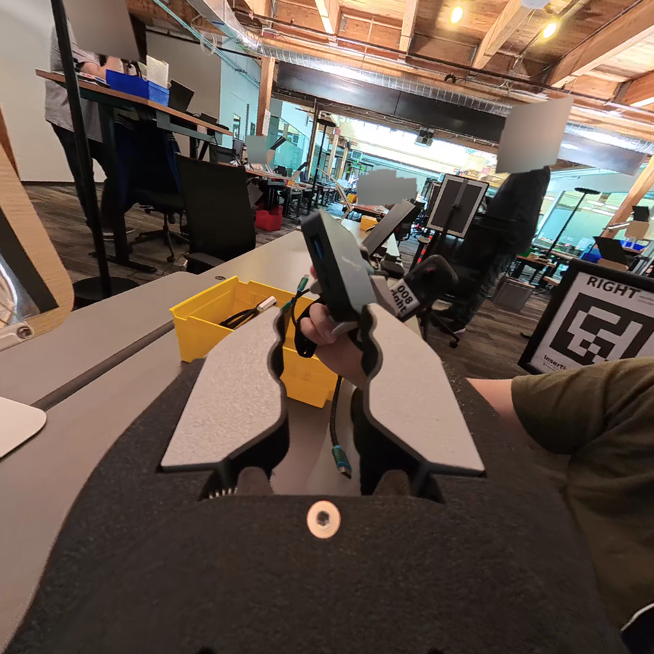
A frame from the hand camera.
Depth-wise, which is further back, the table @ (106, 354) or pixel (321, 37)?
Pixel (321, 37)
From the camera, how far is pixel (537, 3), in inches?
Approx. 108.3 inches
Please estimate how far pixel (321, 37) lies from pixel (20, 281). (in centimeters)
Approx. 638.3 centimeters
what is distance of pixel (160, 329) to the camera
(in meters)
Approx. 0.551 meters
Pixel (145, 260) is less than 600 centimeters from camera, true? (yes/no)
Yes
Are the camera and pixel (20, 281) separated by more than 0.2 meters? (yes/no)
Yes
